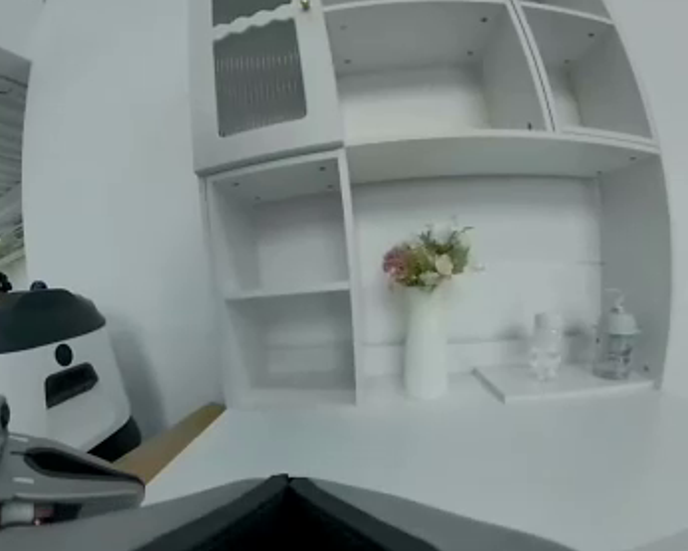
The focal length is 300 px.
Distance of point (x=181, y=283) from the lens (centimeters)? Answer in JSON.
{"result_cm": 83}

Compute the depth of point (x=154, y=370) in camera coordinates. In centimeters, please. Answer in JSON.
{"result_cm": 85}

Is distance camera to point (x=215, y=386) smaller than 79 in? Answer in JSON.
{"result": true}

